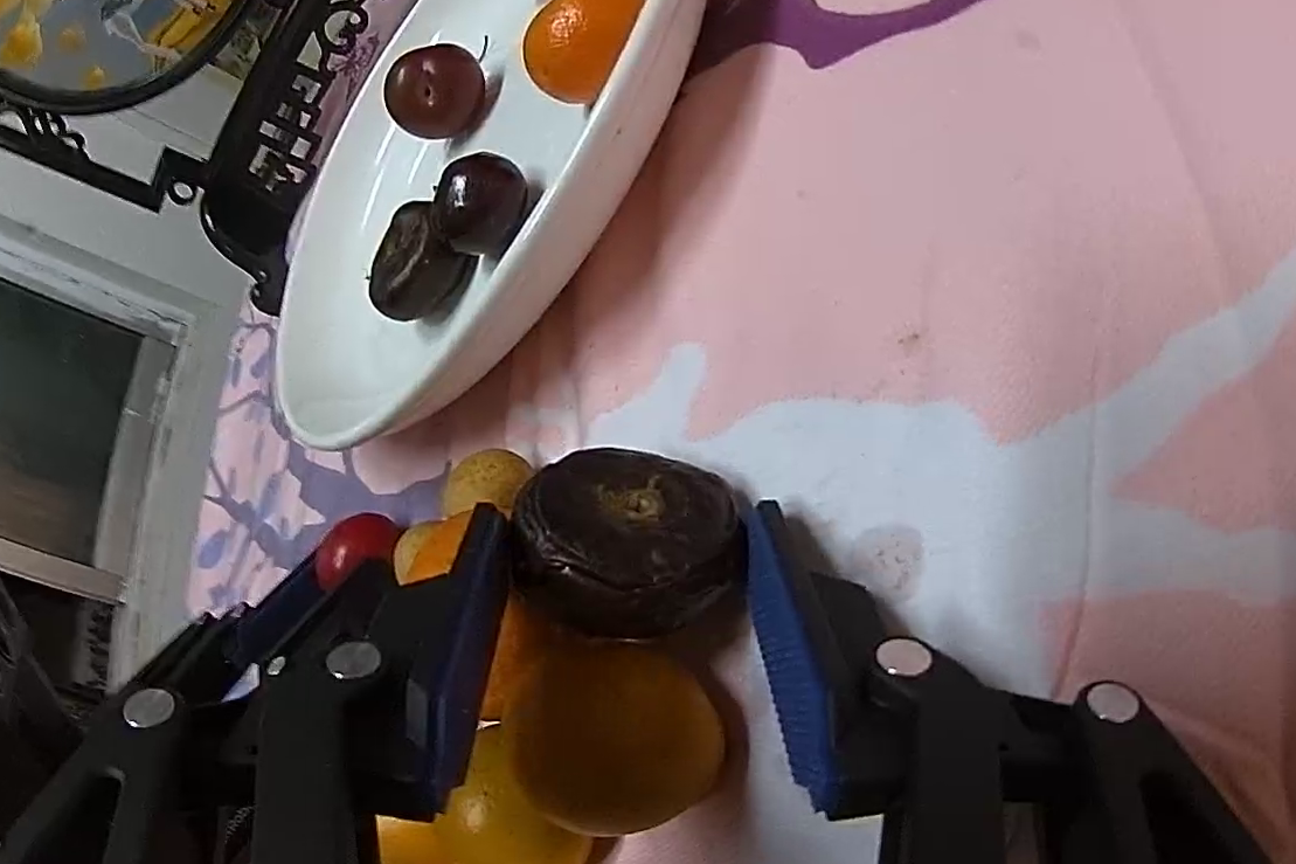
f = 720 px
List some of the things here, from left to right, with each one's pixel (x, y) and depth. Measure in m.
dark plum: [413, 274]; 0.217 m
dark plum: [435, 91]; 0.257 m
dark plum: [480, 202]; 0.200 m
orange fruit: [525, 636]; 0.117 m
orange fruit: [603, 739]; 0.097 m

